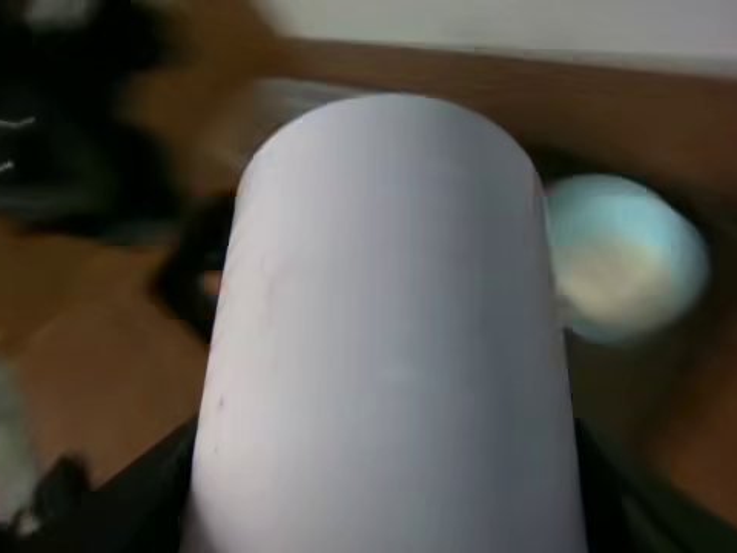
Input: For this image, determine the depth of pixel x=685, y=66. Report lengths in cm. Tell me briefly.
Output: Somewhere near 46.9 centimeters.
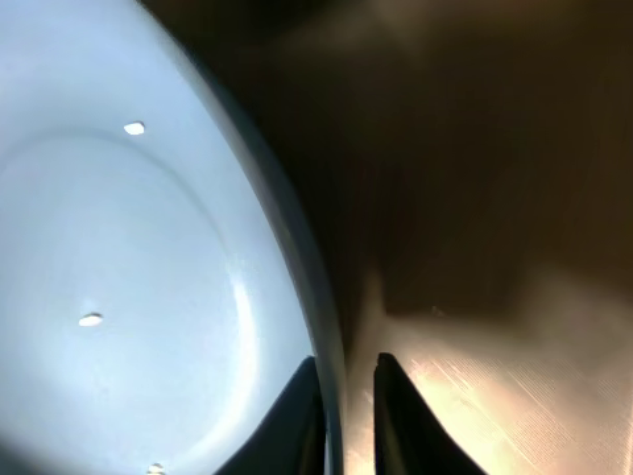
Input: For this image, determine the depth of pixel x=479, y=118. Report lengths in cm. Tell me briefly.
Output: Somewhere near 9.6 centimeters.
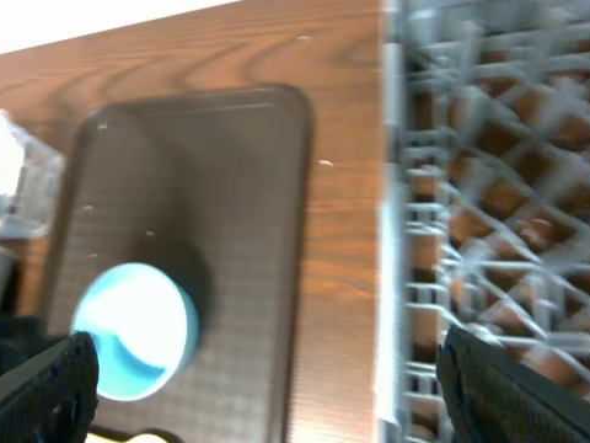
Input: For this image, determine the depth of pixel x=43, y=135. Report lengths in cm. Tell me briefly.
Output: Somewhere near 51.0 centimeters.
